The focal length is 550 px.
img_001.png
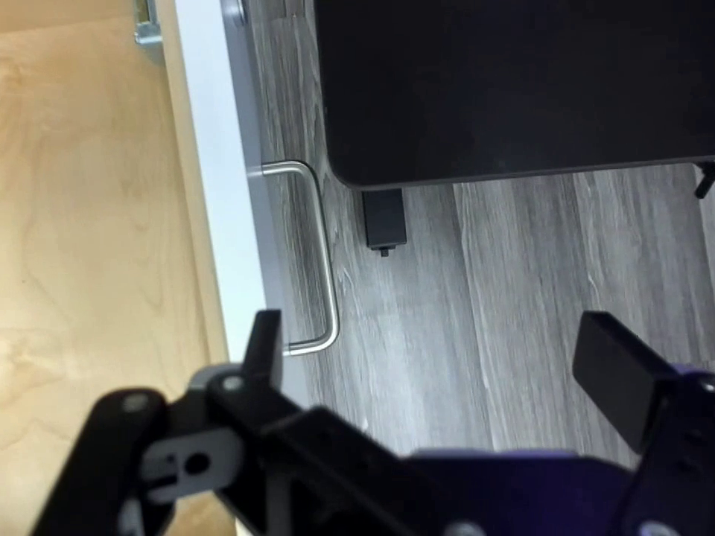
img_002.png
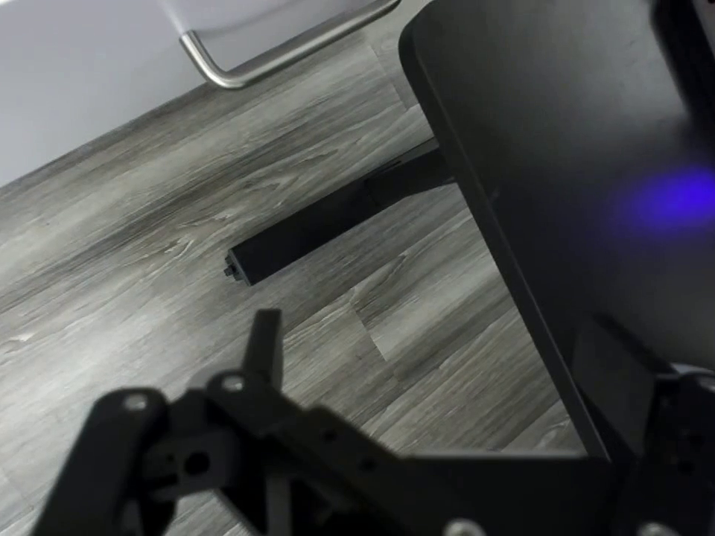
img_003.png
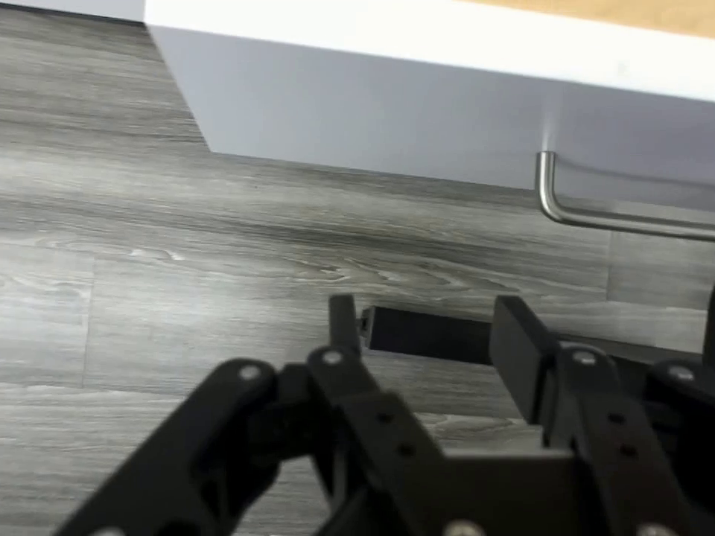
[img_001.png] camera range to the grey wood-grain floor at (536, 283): 42.7 inches
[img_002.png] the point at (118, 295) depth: 34.8 inches
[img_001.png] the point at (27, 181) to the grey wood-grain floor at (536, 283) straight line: 37.2 inches
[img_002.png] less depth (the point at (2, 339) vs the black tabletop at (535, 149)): the black tabletop at (535, 149)
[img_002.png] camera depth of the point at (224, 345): 37.3 inches
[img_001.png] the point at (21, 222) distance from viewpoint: 12.6 inches
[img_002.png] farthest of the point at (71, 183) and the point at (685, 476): the point at (71, 183)
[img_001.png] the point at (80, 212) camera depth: 12.7 inches
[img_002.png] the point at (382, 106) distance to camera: 42.2 inches
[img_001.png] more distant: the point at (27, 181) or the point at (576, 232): the point at (576, 232)
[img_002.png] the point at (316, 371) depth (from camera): 39.9 inches
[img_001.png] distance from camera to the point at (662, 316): 43.9 inches
